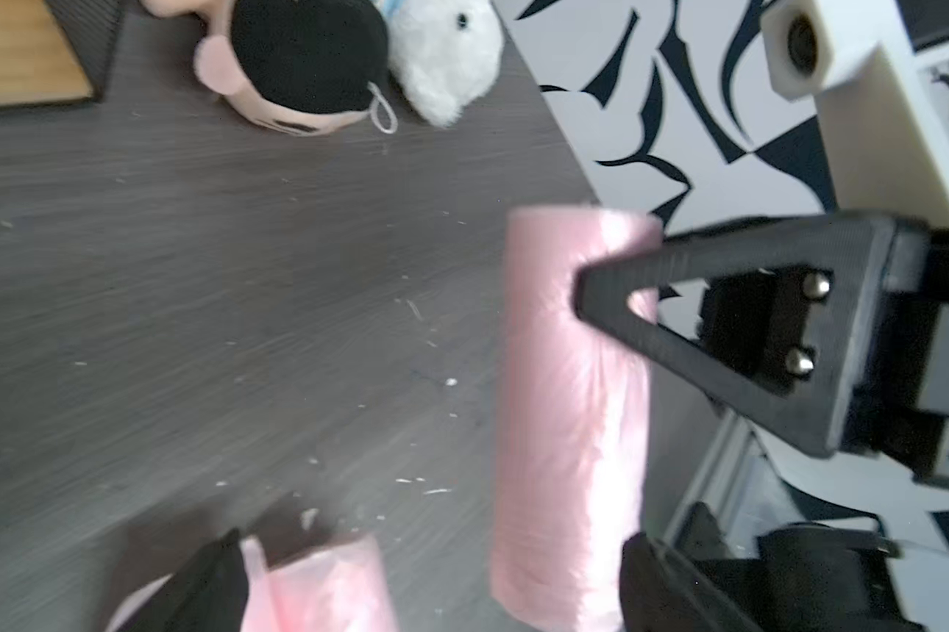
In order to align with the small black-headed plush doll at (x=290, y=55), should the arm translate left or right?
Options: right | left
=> left
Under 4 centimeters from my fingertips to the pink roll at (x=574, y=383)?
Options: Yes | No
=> No
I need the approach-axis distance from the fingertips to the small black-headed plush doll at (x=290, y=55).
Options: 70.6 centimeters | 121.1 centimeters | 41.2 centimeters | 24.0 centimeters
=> 24.0 centimeters
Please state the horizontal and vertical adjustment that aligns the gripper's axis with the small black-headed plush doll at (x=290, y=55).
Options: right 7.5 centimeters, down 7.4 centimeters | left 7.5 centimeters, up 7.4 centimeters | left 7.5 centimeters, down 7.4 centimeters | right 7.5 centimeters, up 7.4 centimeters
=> left 7.5 centimeters, up 7.4 centimeters
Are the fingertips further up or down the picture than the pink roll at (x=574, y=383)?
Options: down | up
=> down
